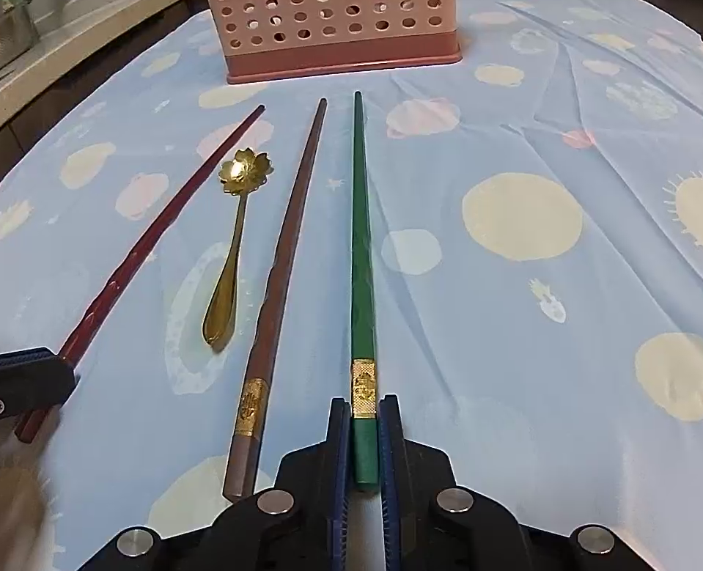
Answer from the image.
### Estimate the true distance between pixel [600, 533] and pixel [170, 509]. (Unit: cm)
11.7

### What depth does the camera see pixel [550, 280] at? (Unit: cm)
15.5

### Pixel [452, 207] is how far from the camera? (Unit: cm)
18.8

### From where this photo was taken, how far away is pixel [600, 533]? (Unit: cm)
6.1

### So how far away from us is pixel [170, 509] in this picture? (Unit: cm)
11.9

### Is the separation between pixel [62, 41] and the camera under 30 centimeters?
No.

